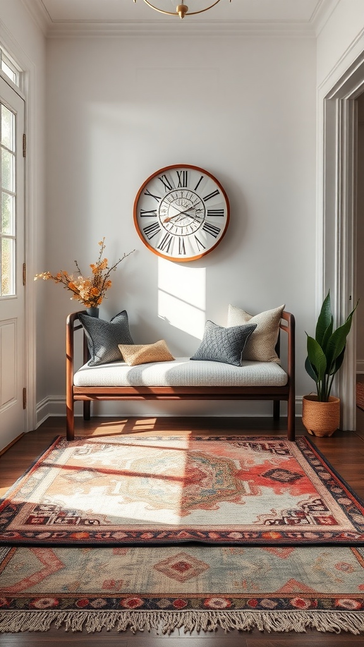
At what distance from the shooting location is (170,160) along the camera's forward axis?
418 cm

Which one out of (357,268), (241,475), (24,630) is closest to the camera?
(24,630)

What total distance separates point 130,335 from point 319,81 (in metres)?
2.46

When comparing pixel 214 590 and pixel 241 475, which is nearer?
pixel 214 590

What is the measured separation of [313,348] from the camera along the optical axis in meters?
3.72

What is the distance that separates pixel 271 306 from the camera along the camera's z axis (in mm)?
4254

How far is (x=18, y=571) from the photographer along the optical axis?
195cm

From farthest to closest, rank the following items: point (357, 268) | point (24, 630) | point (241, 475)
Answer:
1. point (357, 268)
2. point (241, 475)
3. point (24, 630)

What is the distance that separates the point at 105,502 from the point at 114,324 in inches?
64.3

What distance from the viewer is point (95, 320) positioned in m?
3.83

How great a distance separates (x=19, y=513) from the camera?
2.44 m

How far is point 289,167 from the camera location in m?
4.18

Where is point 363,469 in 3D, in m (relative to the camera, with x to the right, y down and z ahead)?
(1.06, 0.85, 3.04)

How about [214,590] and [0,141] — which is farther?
[0,141]

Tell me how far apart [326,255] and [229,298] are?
32.7 inches

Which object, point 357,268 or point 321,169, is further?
point 357,268

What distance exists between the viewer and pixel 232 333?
3771 mm

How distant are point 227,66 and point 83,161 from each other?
54.0 inches

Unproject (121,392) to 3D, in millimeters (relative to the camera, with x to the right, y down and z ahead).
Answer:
(-418, 475, 3570)

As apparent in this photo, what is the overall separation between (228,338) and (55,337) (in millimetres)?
1472

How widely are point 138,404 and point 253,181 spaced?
2044 mm

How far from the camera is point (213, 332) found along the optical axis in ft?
12.8

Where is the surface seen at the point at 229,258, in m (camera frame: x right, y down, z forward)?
(0.38, -0.53, 4.23)
